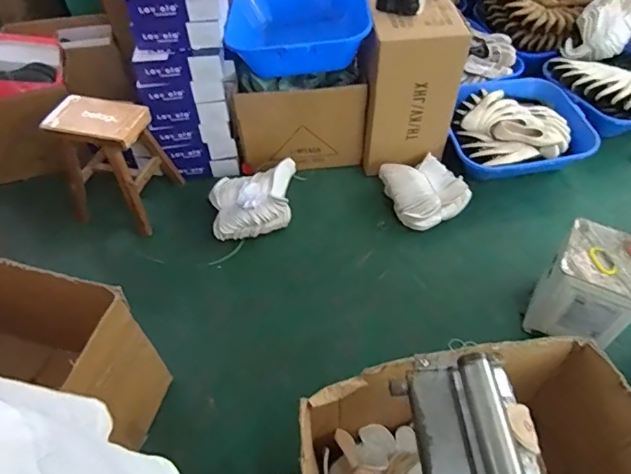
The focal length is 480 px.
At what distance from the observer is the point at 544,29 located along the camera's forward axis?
7.636 feet

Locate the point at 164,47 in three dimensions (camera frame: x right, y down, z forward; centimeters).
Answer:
(-53.0, -66.4, 168.6)

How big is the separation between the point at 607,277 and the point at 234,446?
4.012 feet

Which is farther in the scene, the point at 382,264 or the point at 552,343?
the point at 382,264

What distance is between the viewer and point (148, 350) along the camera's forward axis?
131.0 cm

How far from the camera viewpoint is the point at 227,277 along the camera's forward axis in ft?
5.95

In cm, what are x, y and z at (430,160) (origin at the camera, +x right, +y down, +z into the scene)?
(46.8, -31.3, 196.7)

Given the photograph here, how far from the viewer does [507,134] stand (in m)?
1.94

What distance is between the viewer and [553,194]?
6.692 ft

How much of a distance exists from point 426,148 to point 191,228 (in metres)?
0.99

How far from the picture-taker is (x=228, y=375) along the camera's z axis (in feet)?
5.50

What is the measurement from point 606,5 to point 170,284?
2.30 metres

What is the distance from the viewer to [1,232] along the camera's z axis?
2.01 m

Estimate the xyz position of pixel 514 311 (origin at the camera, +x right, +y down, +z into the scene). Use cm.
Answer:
(66.4, 24.8, 161.9)

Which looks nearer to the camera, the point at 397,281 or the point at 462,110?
the point at 397,281

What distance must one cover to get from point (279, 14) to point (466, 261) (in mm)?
1251

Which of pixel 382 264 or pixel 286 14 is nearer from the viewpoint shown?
pixel 382 264

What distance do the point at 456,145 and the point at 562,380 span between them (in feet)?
3.45

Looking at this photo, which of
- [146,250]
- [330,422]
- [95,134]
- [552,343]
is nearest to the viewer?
[552,343]

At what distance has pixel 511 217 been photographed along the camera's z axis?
189.8 cm

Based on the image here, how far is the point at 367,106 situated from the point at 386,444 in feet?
3.96

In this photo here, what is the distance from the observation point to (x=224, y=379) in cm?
167.2

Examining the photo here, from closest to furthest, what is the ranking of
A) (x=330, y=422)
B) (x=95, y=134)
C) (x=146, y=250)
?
(x=330, y=422)
(x=95, y=134)
(x=146, y=250)
